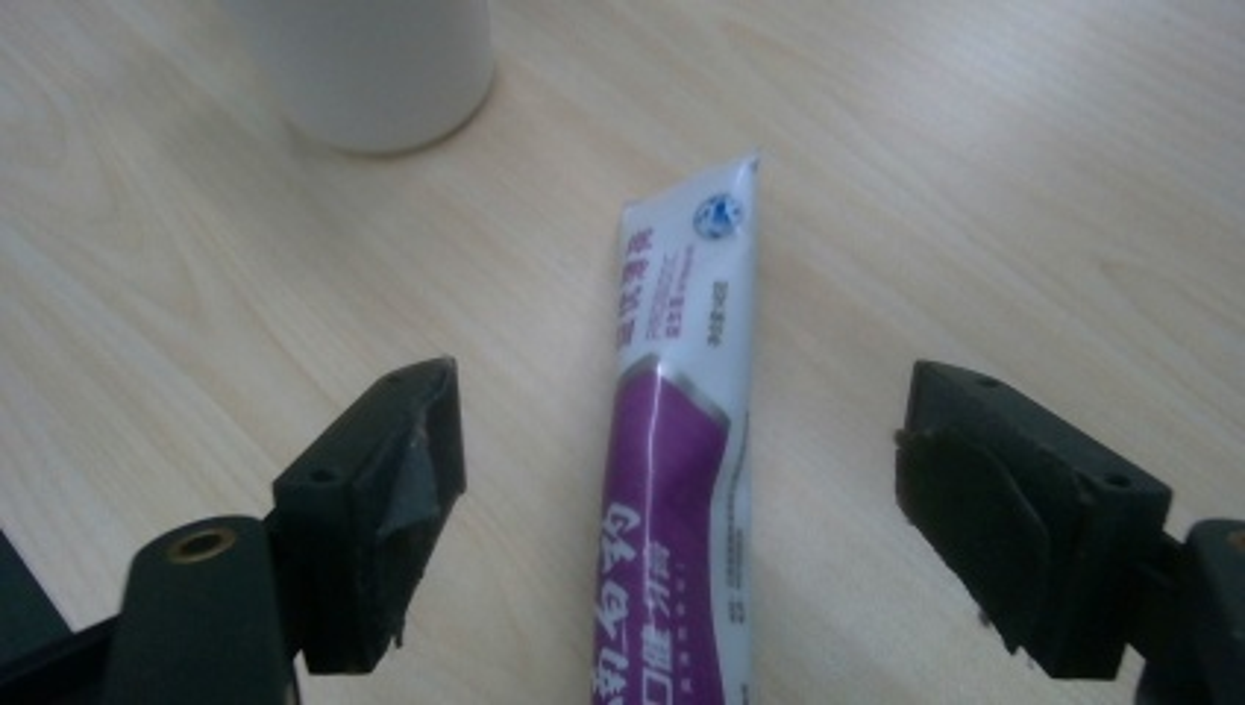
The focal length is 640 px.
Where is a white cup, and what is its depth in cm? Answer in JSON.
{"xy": [374, 66], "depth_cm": 17.0}
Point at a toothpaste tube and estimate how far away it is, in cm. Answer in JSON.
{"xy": [670, 580], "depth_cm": 12.5}
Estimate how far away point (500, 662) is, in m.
0.141
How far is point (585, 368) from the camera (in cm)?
17.1
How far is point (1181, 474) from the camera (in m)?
0.163
